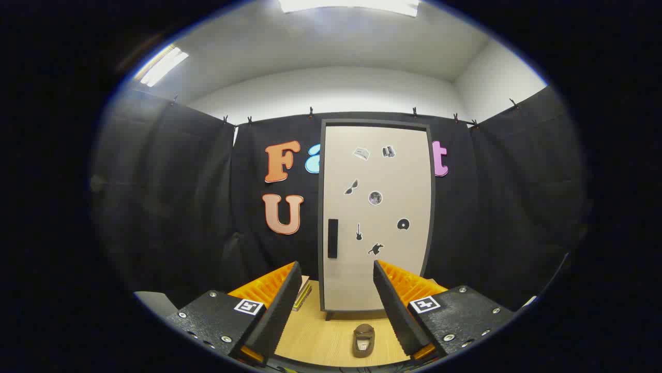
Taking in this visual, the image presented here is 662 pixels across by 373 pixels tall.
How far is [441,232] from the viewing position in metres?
1.001

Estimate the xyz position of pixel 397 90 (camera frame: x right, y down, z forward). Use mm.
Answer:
(565, -1072, 1192)

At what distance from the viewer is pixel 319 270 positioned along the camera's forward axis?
52.6cm

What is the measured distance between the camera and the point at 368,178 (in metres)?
0.523

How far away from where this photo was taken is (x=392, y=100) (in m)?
1.189

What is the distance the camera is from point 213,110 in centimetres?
150.9

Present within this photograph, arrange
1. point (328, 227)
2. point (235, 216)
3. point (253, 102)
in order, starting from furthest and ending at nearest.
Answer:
1. point (253, 102)
2. point (235, 216)
3. point (328, 227)

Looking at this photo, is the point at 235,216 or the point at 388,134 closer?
the point at 388,134

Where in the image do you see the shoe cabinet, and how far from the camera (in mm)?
(376,217), 515 mm

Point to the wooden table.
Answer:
(315, 336)

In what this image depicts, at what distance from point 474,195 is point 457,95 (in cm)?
127.8

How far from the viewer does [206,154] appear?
3.159 ft

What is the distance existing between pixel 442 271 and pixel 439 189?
715 millimetres

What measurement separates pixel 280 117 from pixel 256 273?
149.1cm

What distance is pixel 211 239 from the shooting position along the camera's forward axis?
0.920 m

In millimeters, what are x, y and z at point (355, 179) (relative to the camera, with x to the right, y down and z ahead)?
(62, -49, 525)

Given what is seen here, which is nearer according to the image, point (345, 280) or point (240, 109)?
point (345, 280)

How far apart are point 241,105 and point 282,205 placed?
1.406 m

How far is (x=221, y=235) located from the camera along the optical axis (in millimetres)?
1008
